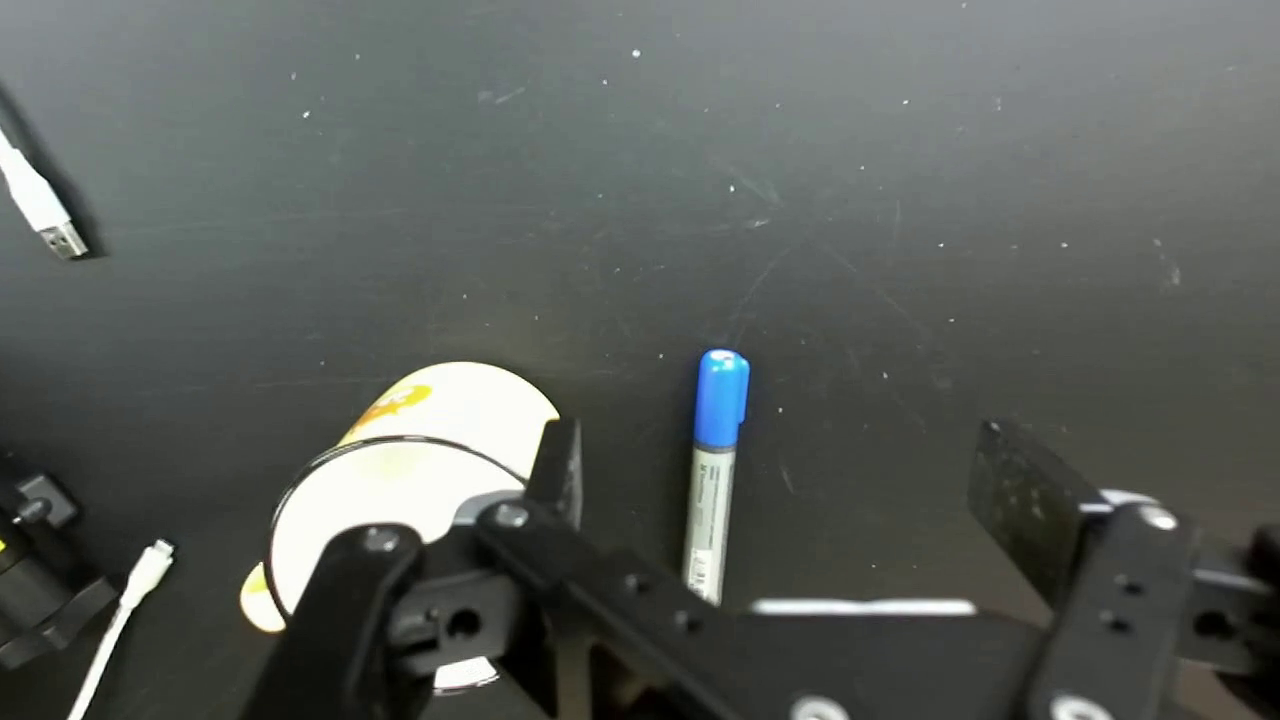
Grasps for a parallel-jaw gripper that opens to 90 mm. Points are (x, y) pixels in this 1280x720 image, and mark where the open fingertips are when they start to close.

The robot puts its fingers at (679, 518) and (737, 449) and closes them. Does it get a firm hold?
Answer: No

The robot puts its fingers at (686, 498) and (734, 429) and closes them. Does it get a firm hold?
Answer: No

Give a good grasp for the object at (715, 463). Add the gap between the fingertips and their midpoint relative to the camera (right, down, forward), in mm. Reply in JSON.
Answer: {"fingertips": [[666, 463], [754, 465]], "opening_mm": 38, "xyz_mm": [29, 44, 318]}

